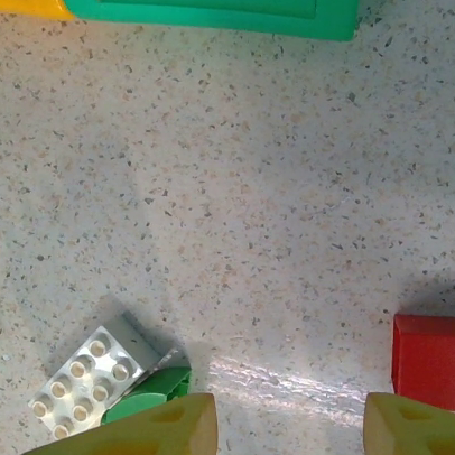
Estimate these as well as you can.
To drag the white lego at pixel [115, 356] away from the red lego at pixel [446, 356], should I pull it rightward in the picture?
No
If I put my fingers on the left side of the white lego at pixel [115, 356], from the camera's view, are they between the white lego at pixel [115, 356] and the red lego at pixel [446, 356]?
No
